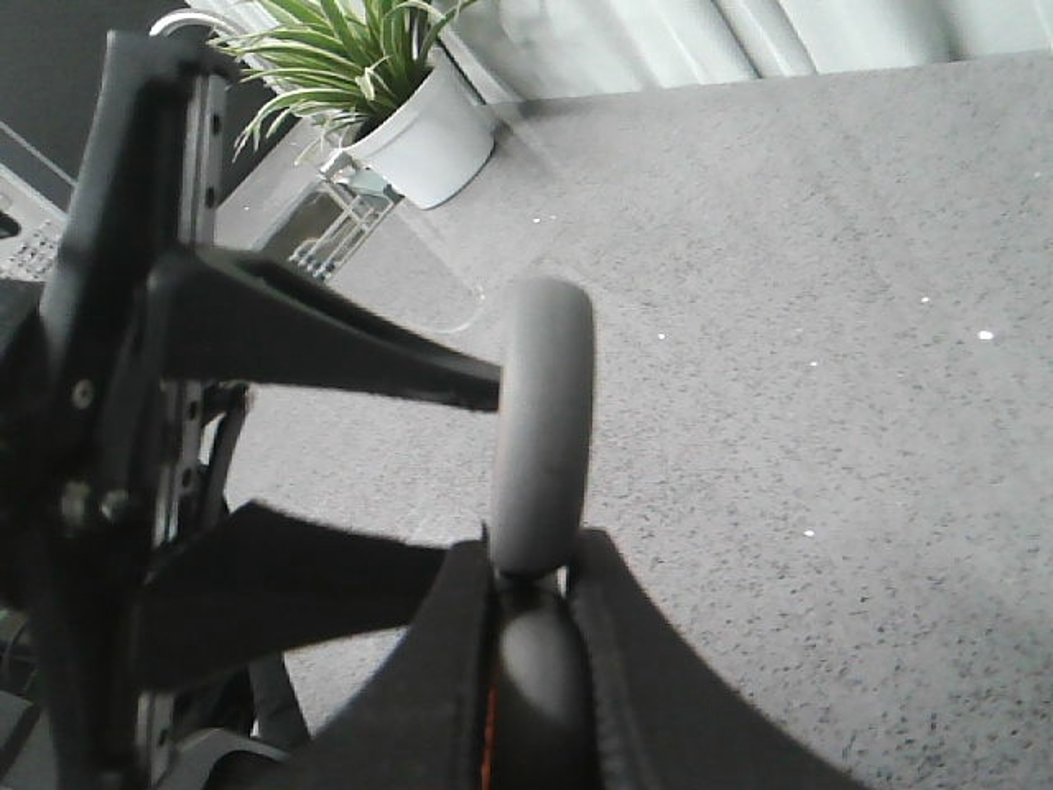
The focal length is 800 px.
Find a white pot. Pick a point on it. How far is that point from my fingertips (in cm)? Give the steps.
Where the fingertips would meet: pixel (537, 596), depth ≈ 11.7 cm
White pot: pixel (430, 148), depth ≈ 100.7 cm
Forward = object depth − fingertip depth = 100.7 − 11.7 = 89.0 cm
Right of the fingertips ≈ -12.9 cm
Down from the fingertips ≈ -31.7 cm
Total distance = √(forward² + right² + down²) = √(89.0² + (-12.9)² + (-31.7)²) = 95.4 cm
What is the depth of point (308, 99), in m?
0.955
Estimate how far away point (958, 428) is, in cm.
38.4
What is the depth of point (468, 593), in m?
0.095
